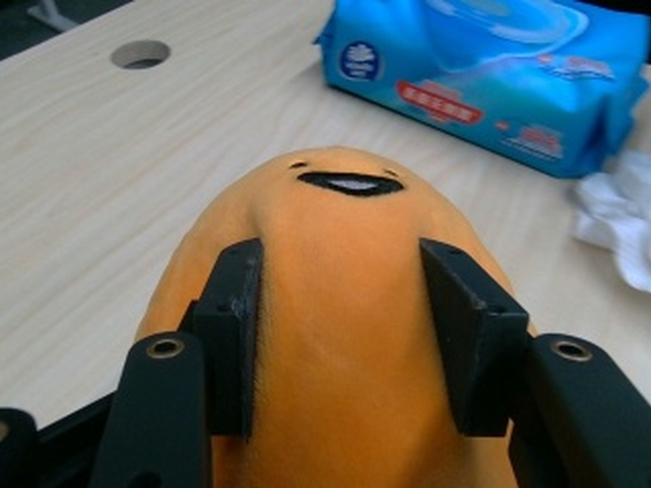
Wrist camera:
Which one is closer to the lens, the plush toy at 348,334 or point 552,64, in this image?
The plush toy at 348,334.
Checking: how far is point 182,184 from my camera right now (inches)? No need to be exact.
~11 in.
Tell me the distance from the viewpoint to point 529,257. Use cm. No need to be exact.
~25 cm.
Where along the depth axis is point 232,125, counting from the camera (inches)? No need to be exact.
~12 in.
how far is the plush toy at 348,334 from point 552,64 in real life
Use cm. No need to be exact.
~26 cm.
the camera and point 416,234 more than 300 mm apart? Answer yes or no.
No.
